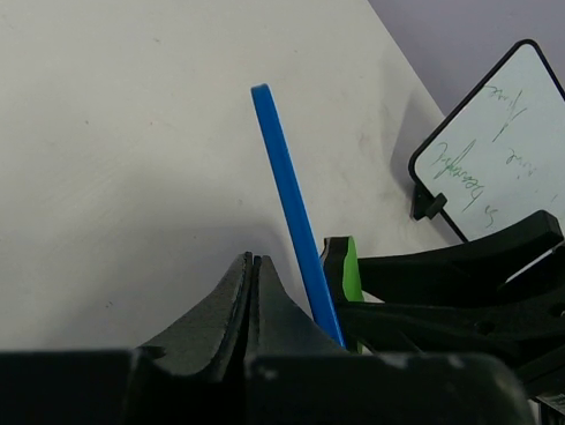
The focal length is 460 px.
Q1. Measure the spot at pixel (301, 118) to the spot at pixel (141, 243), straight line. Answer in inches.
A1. Approx. 9 inches

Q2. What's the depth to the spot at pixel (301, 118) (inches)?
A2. Approx. 17 inches

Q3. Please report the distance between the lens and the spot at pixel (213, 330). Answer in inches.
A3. Approx. 3 inches

